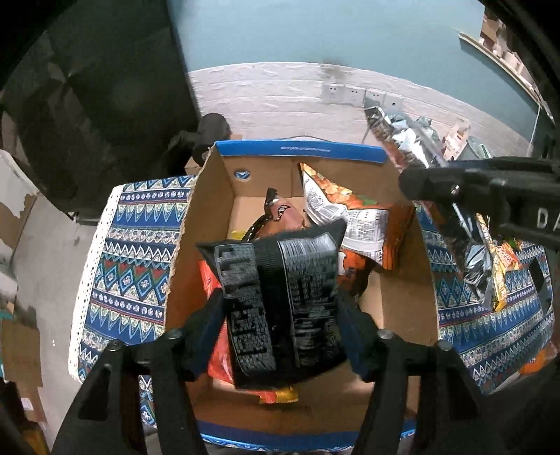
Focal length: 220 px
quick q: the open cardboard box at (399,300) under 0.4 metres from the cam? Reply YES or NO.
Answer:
YES
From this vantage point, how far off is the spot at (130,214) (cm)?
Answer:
Roughly 33.3 centimetres
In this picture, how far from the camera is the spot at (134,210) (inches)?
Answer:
Roughly 13.2 inches
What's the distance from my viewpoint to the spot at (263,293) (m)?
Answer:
Roughly 0.103 metres
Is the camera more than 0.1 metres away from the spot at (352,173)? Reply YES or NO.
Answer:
YES
